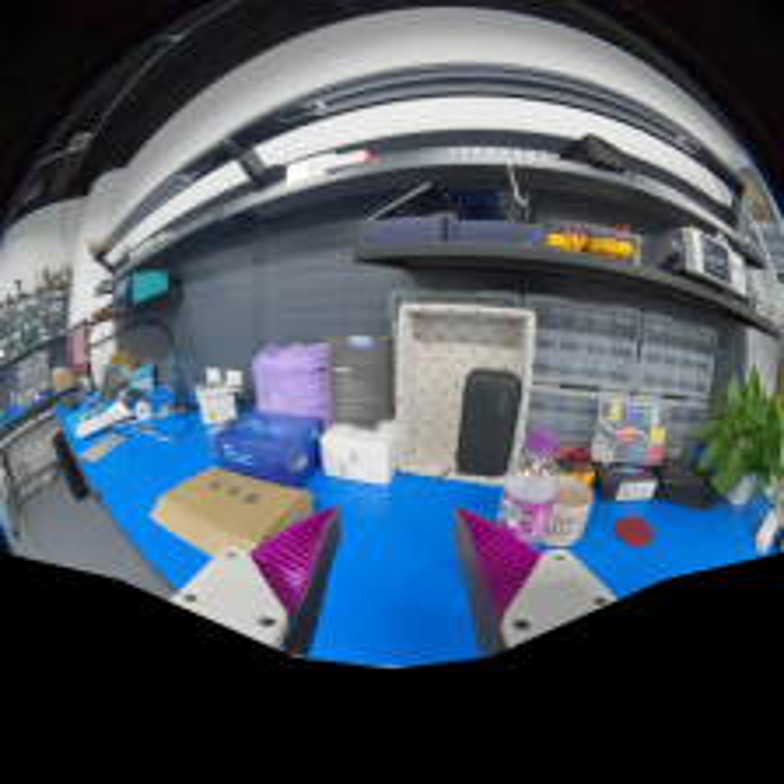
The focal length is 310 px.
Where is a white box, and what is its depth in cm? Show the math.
Location: (355, 453)
Endpoints: (323, 453), (397, 453)
Size in the image = 397 - 323 = 74 px
Actual size ≈ 15.5 cm
Distance = focal length × actual size / size in the image = 310 × 15.5 / 74 = 64.9 cm
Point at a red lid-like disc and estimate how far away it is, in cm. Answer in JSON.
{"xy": [635, 530], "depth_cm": 37.0}
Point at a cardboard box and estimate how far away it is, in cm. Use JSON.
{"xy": [229, 505], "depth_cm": 40.5}
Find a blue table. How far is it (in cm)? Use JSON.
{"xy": [393, 526], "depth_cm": 48.0}
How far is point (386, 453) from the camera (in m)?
0.585
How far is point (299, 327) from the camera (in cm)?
94.2
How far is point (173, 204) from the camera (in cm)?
93.8
